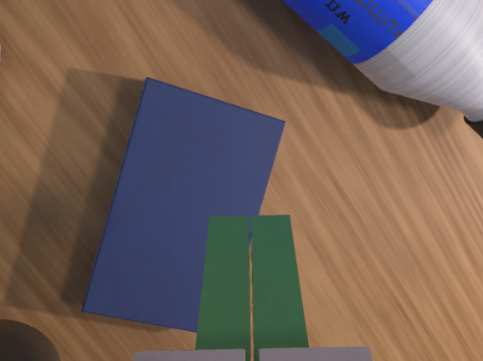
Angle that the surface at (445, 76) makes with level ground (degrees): 46 degrees
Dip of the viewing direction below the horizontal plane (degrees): 75 degrees
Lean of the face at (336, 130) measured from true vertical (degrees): 90 degrees
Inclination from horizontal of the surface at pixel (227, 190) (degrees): 0 degrees
